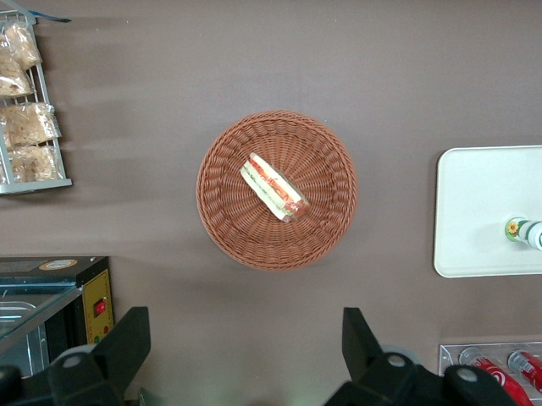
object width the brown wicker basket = 10.9 in
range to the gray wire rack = 22.4 in
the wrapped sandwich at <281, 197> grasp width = 2.2 in
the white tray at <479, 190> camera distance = 24.7 in
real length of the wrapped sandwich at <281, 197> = 5.2 in
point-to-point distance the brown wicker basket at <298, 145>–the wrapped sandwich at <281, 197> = 4.4 in
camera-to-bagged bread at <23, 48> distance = 20.9 in
